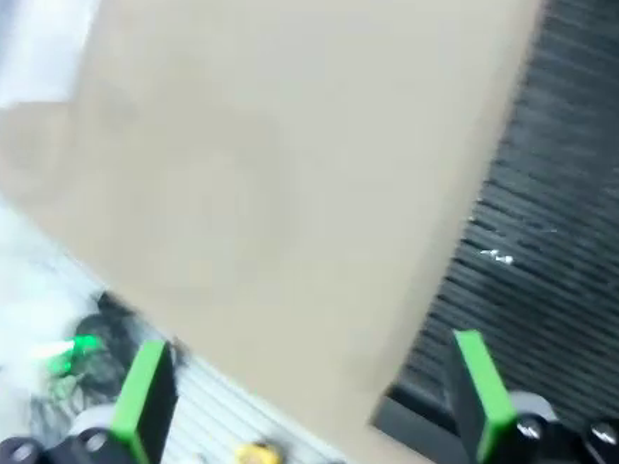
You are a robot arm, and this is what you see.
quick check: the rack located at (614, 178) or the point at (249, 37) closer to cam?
the rack located at (614, 178)
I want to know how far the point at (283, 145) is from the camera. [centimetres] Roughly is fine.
46 cm
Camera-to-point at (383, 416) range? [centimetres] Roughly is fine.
38 cm
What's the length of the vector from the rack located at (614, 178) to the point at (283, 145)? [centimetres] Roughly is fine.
28 cm
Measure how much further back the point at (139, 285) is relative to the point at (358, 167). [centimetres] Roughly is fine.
14 cm
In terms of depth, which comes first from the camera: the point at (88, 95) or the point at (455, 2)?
the point at (455, 2)
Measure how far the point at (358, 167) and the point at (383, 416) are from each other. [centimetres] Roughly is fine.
20 cm
